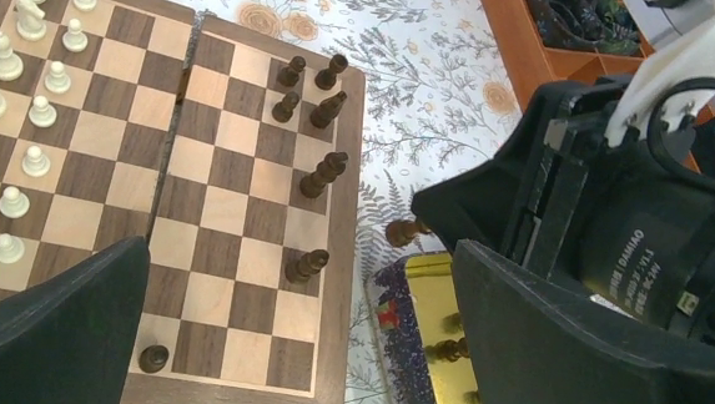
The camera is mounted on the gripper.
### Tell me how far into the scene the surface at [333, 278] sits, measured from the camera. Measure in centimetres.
38.0 cm.

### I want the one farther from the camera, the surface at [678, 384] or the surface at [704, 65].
The surface at [704, 65].

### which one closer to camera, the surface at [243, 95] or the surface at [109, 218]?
The surface at [109, 218].

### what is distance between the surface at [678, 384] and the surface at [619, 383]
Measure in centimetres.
1.2 cm.

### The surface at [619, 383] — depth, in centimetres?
7.6 cm.

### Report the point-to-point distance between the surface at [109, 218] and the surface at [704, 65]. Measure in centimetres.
30.5 cm.

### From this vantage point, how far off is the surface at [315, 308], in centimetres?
36.6 cm.

